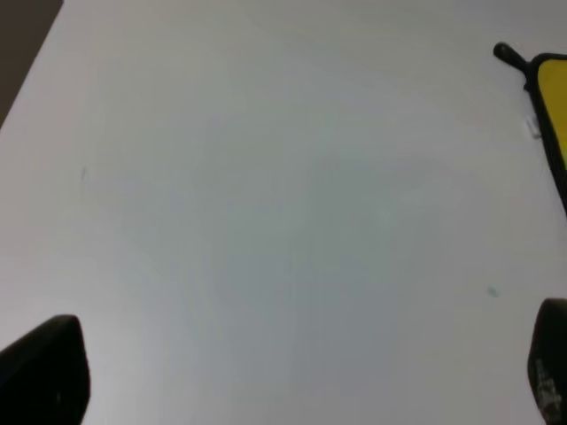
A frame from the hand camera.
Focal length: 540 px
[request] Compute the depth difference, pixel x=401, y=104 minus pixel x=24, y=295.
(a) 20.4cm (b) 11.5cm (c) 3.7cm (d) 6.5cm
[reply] b
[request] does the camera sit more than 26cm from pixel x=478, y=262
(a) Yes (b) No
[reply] a
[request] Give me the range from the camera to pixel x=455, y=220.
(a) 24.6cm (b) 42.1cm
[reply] b
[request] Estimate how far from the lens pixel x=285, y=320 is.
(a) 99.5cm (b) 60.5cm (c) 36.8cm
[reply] c
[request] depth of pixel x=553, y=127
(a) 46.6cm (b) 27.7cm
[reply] a
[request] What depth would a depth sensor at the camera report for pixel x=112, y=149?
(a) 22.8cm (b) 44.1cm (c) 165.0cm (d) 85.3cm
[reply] b
